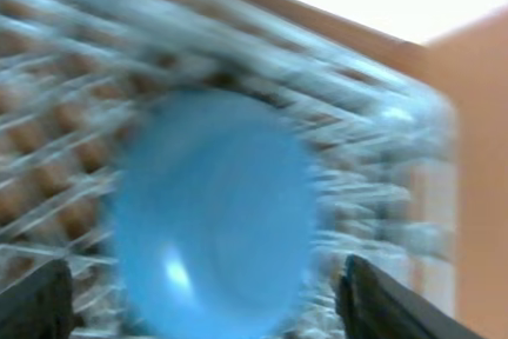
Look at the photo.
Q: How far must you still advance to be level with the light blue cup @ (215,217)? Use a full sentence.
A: The gripper's remaining advance to be level with the light blue cup @ (215,217) is 14.2cm.
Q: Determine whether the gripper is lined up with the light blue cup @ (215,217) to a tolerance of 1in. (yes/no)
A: No
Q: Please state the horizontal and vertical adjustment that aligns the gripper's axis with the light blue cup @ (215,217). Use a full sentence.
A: The alignment correction needed for the light blue cup @ (215,217) in the tool frame is 1.0cm to the right and 7.6cm down.
